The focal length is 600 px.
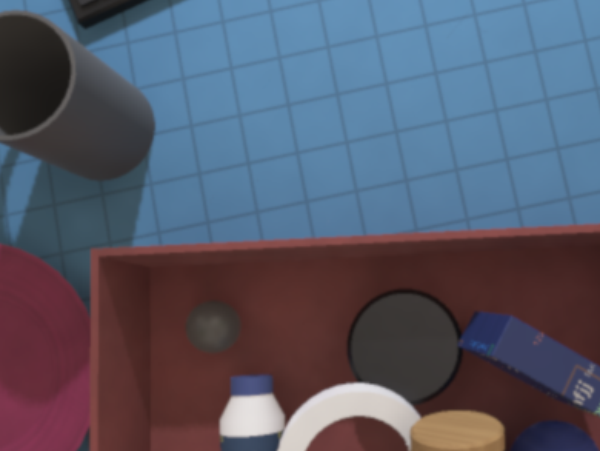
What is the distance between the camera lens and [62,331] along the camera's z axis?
512 millimetres

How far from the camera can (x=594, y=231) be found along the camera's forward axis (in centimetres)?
36.5

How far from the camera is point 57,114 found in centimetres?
43.1

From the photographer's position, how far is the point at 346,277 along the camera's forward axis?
472mm

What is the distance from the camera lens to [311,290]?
47.7cm

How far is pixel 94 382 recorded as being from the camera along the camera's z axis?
42.8 cm
